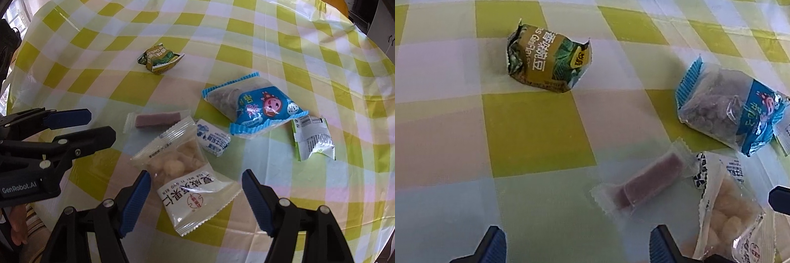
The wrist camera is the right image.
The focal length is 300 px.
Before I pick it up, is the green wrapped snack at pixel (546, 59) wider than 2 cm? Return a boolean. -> true
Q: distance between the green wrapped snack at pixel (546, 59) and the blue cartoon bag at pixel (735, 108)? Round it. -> 12 cm
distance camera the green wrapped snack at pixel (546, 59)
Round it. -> 17 cm
